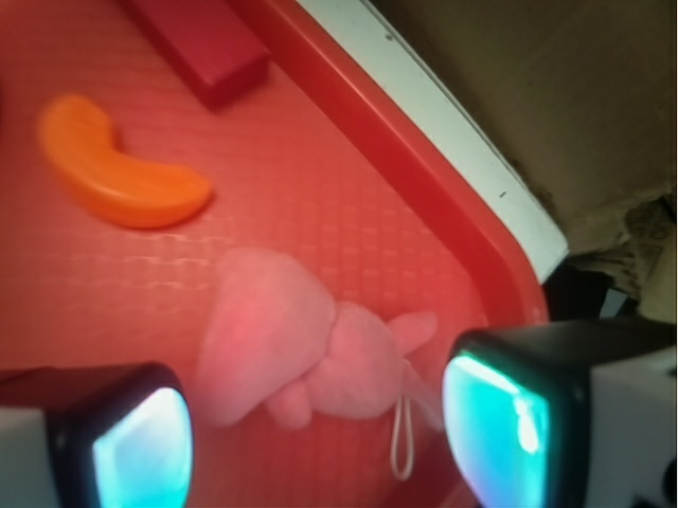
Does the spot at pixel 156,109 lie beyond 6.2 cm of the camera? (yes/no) yes
